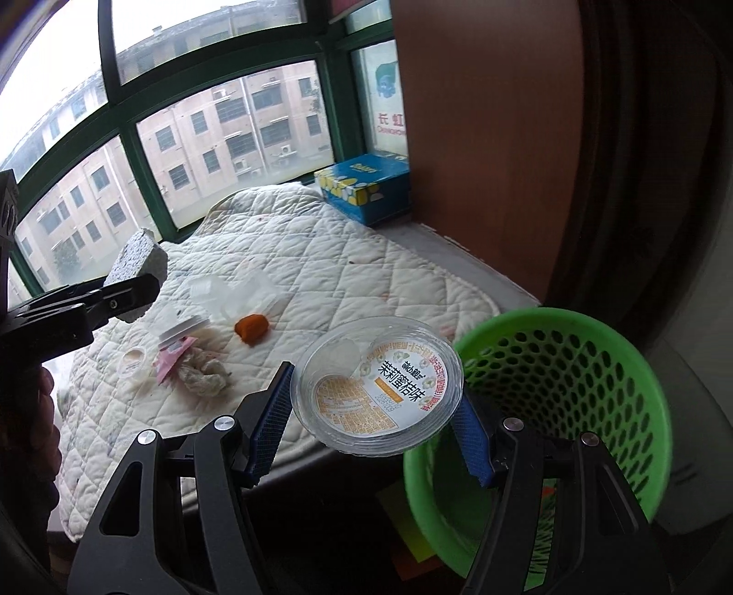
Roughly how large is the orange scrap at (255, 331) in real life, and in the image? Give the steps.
Real span ≈ 4.0 cm
Opposite edges: (244, 316), (262, 340)
Span in pixels = √((262 − 244)² + (340 − 316)²) = 30 px
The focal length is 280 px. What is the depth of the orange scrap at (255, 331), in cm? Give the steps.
Depth = focal length × real span / span in pixels = 280 × 4.0 / 30 = 37.3 cm
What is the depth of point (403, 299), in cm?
37.2
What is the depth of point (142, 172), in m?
0.534
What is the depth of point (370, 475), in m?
0.338
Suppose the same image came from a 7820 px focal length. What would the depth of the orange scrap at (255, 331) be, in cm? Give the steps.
Depth = focal length × real span / span in pixels = 7820 × 4.0 / 30 = 1042.7 cm
